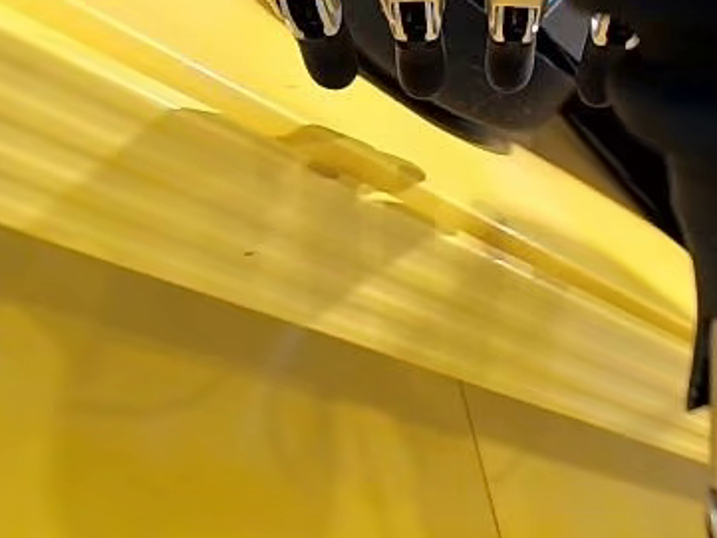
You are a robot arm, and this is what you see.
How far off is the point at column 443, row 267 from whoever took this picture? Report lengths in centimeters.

The camera is 15.5cm from the point at column 443, row 267.

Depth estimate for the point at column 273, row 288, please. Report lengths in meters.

About 0.149m.

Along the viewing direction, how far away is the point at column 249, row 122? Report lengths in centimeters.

About 14.1cm.

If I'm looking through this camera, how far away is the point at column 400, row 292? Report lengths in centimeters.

The depth is 15.7cm.

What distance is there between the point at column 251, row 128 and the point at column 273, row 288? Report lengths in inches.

roughly 1.5in

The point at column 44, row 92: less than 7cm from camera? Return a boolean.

false

